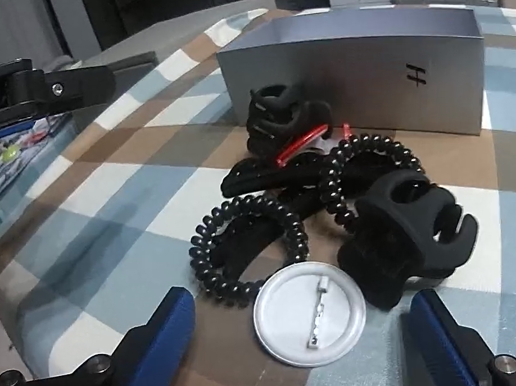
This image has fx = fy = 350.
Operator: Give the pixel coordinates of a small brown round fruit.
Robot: I can't answer that: there isn't a small brown round fruit in the photo.
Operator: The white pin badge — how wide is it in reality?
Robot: 42 mm
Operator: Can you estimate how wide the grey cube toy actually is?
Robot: I can't see the grey cube toy here.
